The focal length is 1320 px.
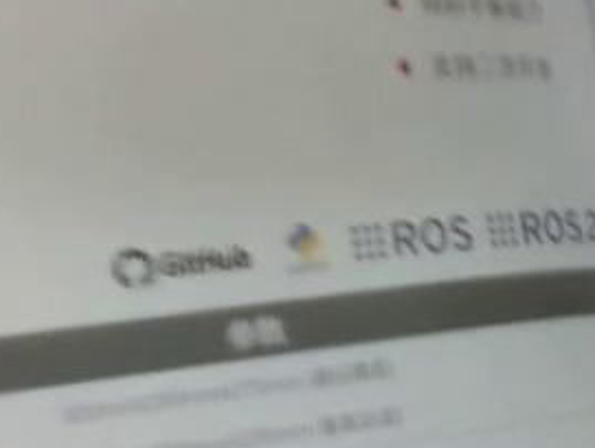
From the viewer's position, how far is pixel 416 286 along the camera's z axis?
241mm

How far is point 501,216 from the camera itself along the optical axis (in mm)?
251

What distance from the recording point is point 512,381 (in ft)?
0.801

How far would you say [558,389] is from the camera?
247 mm

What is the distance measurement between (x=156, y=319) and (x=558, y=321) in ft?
0.258

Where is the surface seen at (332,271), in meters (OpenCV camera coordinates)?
(0.006, 0.008, 0.235)

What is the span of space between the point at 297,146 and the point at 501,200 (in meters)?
0.042

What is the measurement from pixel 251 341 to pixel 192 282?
0.014 m

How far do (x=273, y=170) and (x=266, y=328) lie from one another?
28 mm

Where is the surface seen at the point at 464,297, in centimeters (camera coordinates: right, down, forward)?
(3.1, 1.4, 24.4)

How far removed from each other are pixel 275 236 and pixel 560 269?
59 mm

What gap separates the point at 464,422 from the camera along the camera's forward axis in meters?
0.239

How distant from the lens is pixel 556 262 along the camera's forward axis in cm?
25.3

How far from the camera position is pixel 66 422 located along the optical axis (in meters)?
0.214

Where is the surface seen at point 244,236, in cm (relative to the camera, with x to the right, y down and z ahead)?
(-0.9, 0.2, 23.1)

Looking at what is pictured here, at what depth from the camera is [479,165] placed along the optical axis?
0.252 m

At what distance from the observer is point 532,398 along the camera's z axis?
0.803 feet

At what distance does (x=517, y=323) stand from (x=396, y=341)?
0.026 meters
